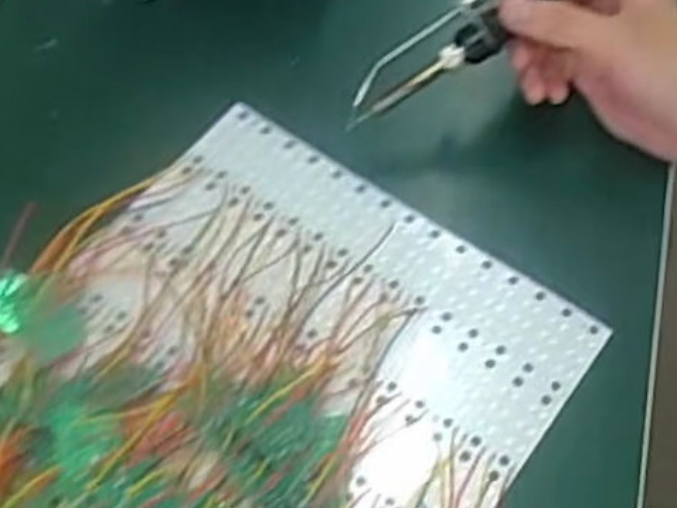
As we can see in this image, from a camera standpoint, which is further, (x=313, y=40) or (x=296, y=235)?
(x=313, y=40)

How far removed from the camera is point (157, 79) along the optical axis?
0.667m

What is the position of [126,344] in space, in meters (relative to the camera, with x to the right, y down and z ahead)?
(-0.099, 0.044, 0.458)

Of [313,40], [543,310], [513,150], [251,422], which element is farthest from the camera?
[313,40]

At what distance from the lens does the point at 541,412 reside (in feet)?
1.418

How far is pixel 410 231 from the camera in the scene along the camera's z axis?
487 millimetres

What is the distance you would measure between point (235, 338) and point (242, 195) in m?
0.090

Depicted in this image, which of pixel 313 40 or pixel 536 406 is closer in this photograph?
pixel 536 406

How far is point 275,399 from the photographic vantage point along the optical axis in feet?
1.329

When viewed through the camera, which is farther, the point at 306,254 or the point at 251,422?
the point at 306,254

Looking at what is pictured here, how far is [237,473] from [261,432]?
0.020 m

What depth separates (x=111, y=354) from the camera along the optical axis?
452 mm

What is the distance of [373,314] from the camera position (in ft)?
1.506

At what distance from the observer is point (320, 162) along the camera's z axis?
1.679 ft

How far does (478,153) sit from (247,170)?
0.138 m

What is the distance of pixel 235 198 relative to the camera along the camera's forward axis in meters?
0.503

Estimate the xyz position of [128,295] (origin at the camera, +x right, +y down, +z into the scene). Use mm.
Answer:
(-102, 21, 476)

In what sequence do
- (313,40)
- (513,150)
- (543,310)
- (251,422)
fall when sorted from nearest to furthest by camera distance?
(251,422)
(543,310)
(513,150)
(313,40)

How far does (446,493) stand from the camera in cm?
41.1

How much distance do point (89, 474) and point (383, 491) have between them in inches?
4.89

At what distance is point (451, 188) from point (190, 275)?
163 millimetres

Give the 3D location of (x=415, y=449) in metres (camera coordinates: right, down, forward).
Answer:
(0.036, 0.090, 0.425)
